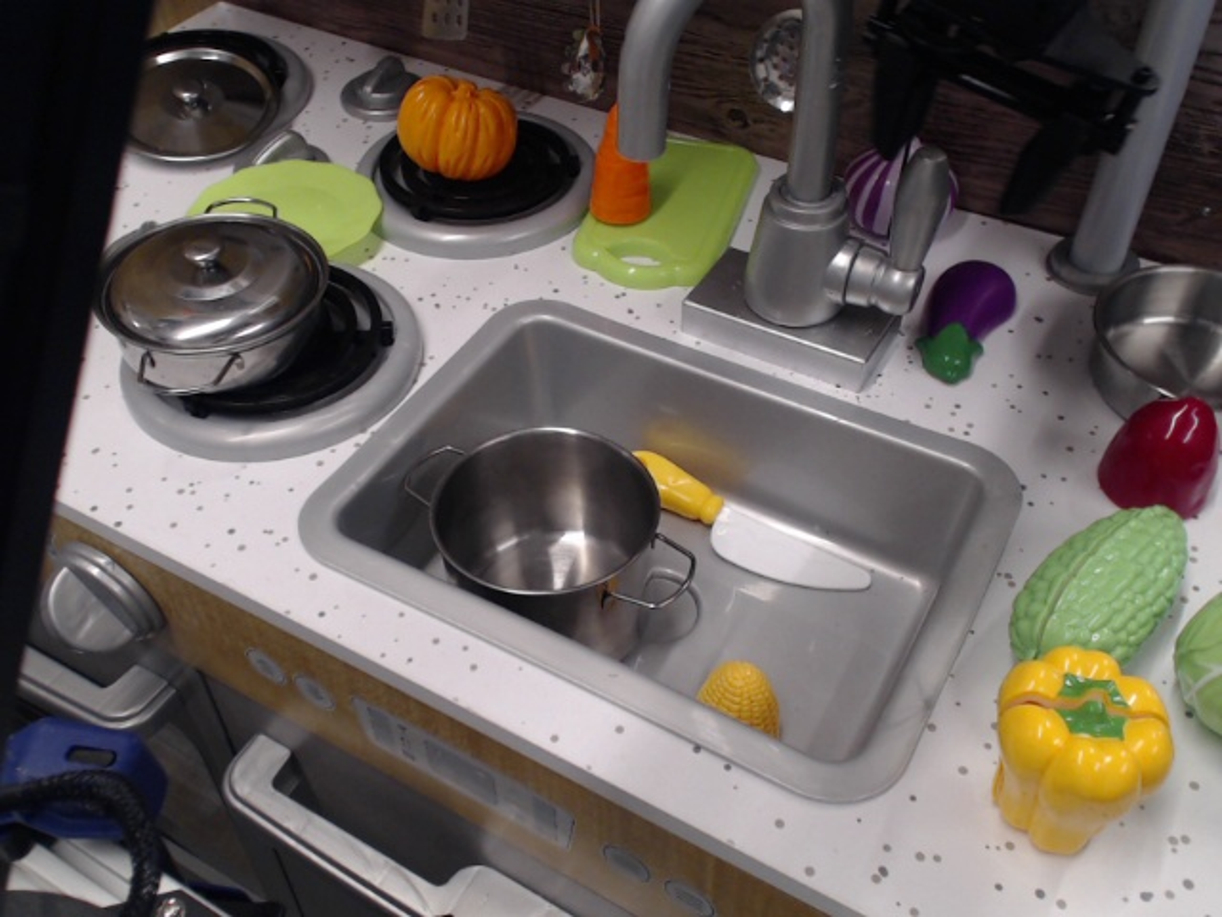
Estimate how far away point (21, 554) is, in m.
0.17
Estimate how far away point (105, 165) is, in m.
0.15
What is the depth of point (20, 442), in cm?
15.9
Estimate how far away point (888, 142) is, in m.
0.45
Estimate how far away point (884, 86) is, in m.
0.43
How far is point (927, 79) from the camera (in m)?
0.45
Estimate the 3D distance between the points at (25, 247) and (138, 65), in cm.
2.7
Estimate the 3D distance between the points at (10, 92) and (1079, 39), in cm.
36.4
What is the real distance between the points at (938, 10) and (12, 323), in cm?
34.9
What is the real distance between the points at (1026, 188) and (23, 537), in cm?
36.9
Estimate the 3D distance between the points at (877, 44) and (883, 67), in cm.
1.2
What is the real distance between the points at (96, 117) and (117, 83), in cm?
0.5
